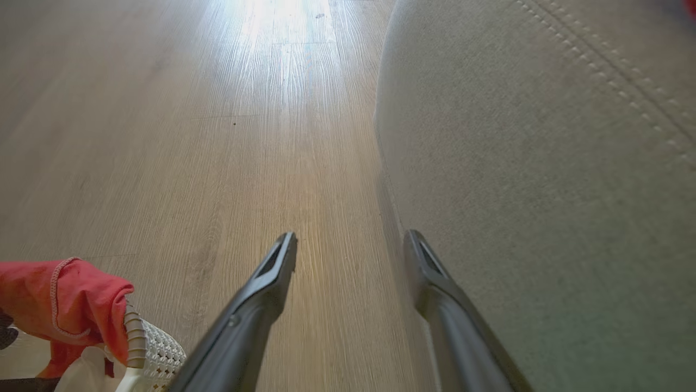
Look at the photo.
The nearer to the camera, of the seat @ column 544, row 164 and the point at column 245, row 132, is the seat @ column 544, row 164.
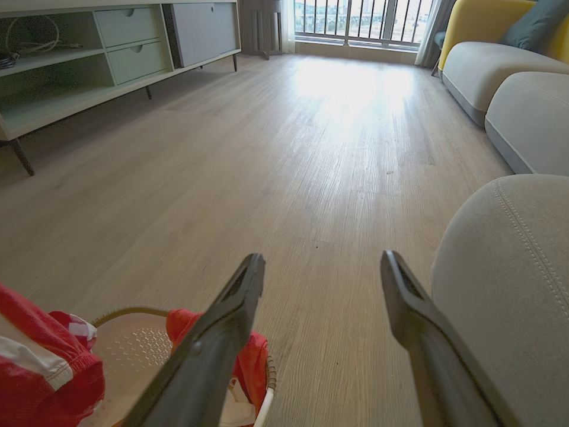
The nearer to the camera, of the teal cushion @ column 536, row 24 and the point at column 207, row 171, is the point at column 207, row 171.
